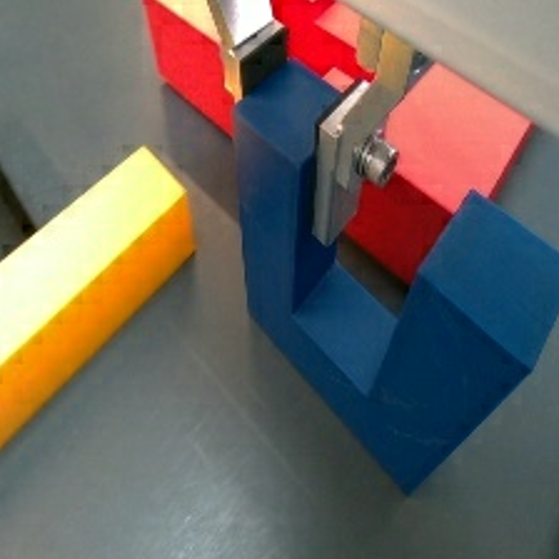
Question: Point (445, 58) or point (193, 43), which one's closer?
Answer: Point (445, 58), by the look of it.

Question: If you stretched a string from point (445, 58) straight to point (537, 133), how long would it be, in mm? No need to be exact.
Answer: It comes to 256mm.

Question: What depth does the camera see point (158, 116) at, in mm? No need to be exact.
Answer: Maybe 274mm.

